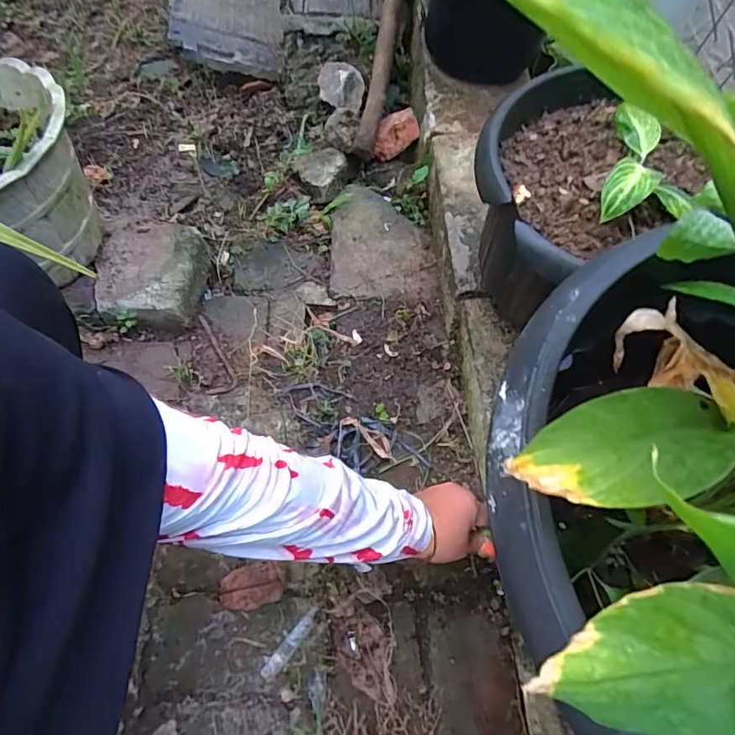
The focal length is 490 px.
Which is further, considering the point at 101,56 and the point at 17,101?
the point at 101,56

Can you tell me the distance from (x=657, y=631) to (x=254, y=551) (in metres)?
0.27

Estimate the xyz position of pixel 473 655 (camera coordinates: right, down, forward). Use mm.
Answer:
(117, 325, 575)

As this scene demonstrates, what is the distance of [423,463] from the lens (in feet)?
2.21

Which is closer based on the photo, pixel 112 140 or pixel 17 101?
pixel 17 101

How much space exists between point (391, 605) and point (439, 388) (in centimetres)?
29.4

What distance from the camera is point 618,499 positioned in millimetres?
201

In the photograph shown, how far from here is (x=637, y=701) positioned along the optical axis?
162mm

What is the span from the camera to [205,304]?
0.76m

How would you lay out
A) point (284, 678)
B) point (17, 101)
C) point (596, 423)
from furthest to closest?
point (17, 101) > point (284, 678) > point (596, 423)

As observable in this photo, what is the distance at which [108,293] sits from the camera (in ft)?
2.28

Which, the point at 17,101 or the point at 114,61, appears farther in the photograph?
the point at 114,61

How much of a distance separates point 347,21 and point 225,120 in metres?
0.30

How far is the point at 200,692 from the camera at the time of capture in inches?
21.31

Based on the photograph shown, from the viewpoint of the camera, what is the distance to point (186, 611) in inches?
22.50

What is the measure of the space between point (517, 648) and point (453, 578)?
3.75 inches

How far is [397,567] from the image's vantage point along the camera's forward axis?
1.997 ft

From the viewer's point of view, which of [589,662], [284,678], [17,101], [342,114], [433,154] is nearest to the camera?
[589,662]

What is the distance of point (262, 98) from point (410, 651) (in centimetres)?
99.9

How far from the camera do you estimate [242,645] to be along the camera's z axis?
56.5 centimetres

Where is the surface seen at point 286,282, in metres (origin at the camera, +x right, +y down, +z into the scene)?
(-0.136, -0.140, 0.796)

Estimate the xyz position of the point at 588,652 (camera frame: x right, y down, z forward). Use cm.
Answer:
(6.5, 8.5, 15.4)

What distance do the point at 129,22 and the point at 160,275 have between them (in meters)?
0.78
